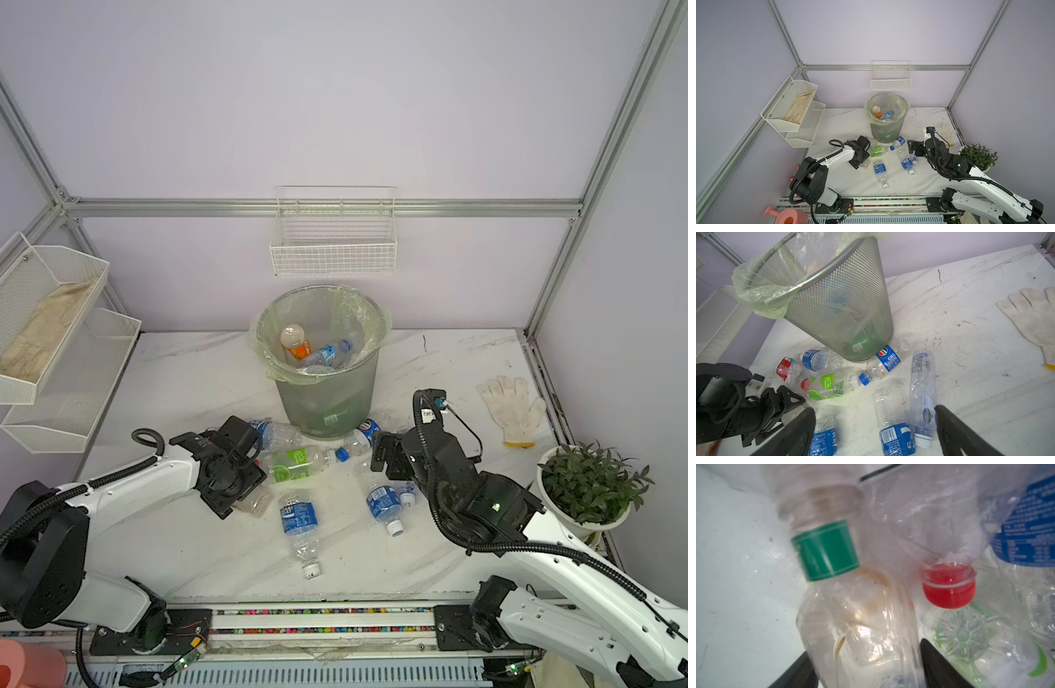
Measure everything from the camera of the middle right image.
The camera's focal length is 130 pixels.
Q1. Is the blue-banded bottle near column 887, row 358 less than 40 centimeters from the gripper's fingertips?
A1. yes

